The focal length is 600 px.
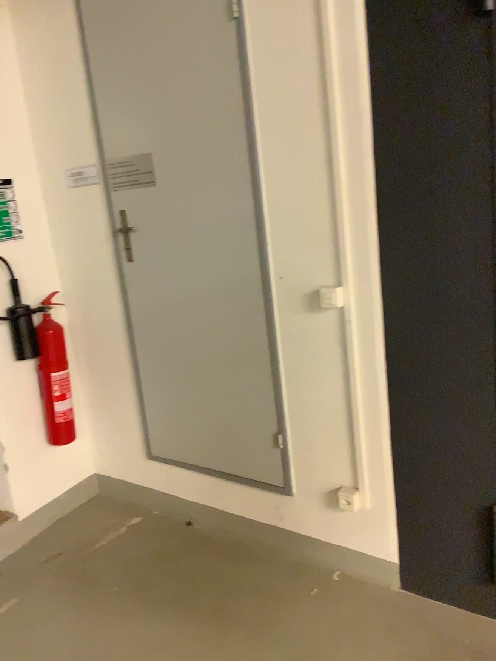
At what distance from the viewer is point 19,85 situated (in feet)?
9.20

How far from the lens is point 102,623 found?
2.28 metres

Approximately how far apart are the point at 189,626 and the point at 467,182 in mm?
1810

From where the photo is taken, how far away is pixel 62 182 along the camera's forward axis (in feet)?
9.42

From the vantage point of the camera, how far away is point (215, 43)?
2143 millimetres

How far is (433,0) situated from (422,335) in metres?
1.00

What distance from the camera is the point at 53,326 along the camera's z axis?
2.85 meters

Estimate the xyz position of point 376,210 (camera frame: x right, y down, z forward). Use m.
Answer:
(0.42, -0.39, 1.97)

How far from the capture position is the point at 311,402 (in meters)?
2.32

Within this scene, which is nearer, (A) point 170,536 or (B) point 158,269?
(B) point 158,269

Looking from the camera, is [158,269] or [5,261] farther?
[5,261]

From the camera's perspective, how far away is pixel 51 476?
306 cm

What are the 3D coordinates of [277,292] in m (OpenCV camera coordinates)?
(0.11, -0.14, 2.28)

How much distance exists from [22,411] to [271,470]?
1238mm

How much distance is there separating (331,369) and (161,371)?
88 centimetres

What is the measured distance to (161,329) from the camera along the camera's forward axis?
2680 millimetres

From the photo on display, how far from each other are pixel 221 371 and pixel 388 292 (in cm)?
83

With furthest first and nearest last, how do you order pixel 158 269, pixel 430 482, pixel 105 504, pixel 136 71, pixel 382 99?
pixel 105 504 > pixel 158 269 > pixel 136 71 > pixel 430 482 > pixel 382 99

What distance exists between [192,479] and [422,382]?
50.6 inches

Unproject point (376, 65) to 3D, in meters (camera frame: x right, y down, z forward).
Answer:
(0.40, -0.82, 1.85)

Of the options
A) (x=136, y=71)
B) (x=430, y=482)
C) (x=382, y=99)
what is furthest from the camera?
(x=136, y=71)

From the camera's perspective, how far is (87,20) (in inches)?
97.8

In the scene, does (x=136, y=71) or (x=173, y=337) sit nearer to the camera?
(x=136, y=71)
